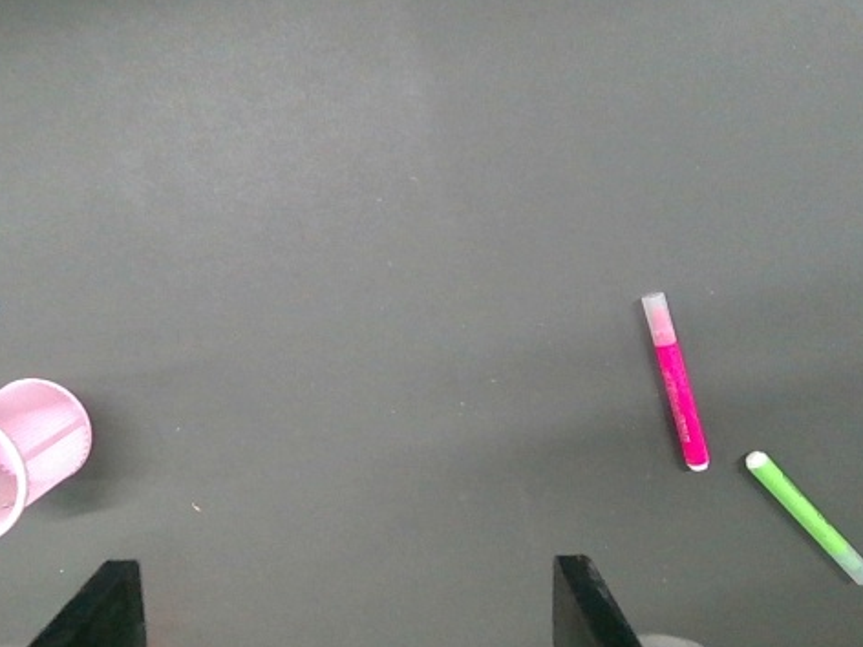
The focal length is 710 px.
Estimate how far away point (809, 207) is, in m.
0.478
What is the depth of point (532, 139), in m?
0.478
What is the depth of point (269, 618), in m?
0.554
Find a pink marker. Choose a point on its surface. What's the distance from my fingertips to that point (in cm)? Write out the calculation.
Where the fingertips would meet: at (350, 604), depth ≈ 16.4 cm
Pink marker: at (671, 364), depth ≈ 49.5 cm
Ahead = object depth - fingertip depth = 49.5 - 16.4 = 33.1 cm
Right of the fingertips ≈ 20.4 cm
Down from the fingertips ≈ -4.3 cm
Distance = sqrt(ahead^2 + right^2 + down^2) = sqrt(33.1^2 + 20.4^2 + (-4.3)^2) = 39.1 cm
